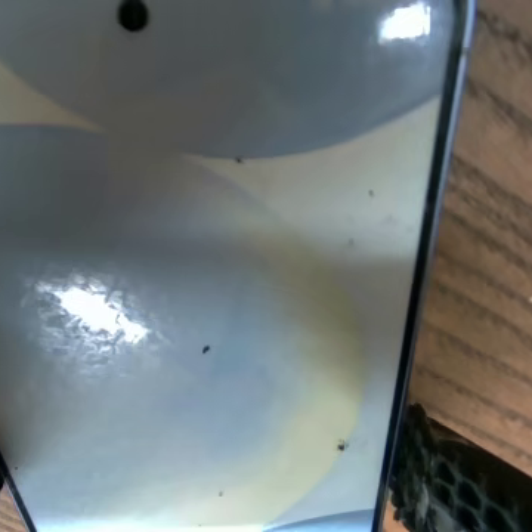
To aim at the phone, must I shift up or down in what my camera sees? -> Looks like up.
how far sideways is the phone from the tool tip -> Just about 6 mm left.
Find the distance between the phone and the camera. -> The phone sits about 66 mm away.
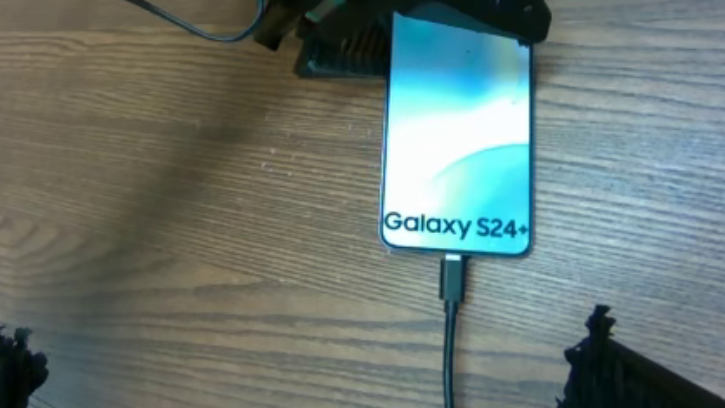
how far sideways is the phone from the tool tip -> Just about 82 mm right.
Find the distance between the phone and the camera. -> The phone sits about 298 mm away.
